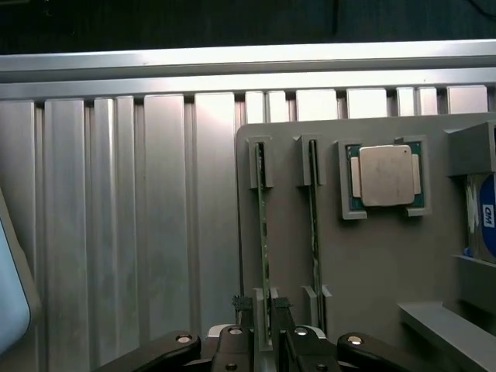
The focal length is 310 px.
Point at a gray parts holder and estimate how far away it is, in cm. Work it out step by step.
Position in the image: (386, 260)
Opposite edges: (241, 242), (466, 232)
Size in the image = √((466 − 241)² + (242 − 232)²) = 225 px
True size ≈ 17.0 cm
Distance from the camera = focal length × true size ÷ size in the image = 310 × 17.0 ÷ 225 = 23.4 cm
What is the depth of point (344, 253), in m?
0.227
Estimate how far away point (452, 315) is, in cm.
20.7
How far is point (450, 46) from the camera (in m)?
0.241
